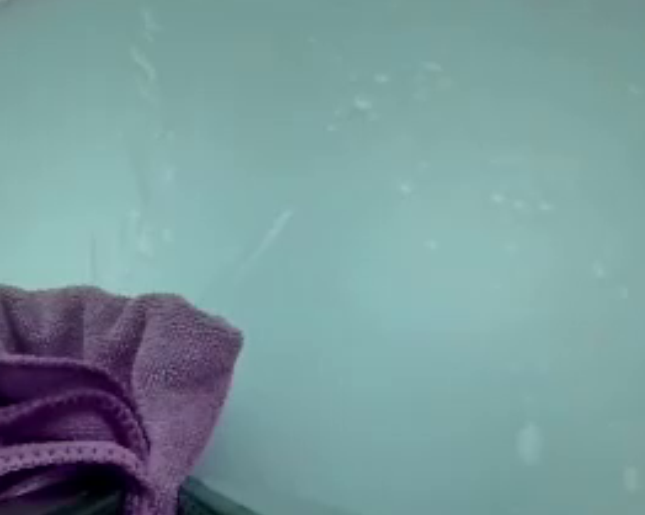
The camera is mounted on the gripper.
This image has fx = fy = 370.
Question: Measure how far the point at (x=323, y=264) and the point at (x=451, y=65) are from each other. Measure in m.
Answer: It comes to 0.166m.

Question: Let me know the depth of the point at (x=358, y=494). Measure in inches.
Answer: 4.1in, roughly.

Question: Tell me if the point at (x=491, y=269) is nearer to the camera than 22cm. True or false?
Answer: true

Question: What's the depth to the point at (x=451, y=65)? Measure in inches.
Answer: Looks like 9.1in.

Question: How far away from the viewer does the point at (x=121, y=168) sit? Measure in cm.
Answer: Roughly 17.2cm from the viewpoint.

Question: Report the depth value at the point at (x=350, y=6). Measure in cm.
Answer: It's roughly 27.6cm from the lens.

